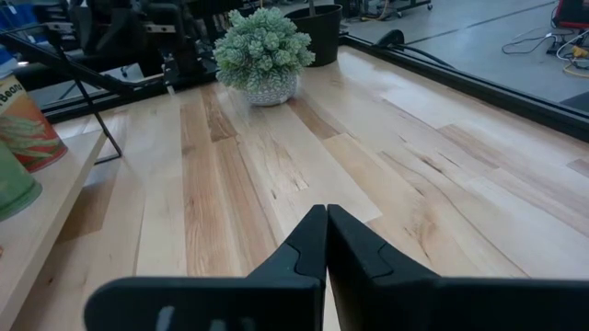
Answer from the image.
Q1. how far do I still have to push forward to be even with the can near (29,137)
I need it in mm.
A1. 223 mm

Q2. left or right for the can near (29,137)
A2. left

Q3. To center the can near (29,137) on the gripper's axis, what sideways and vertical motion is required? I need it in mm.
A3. left by 306 mm, then down by 30 mm

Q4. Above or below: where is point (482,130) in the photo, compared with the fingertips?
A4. above

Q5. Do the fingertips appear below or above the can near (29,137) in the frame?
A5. below

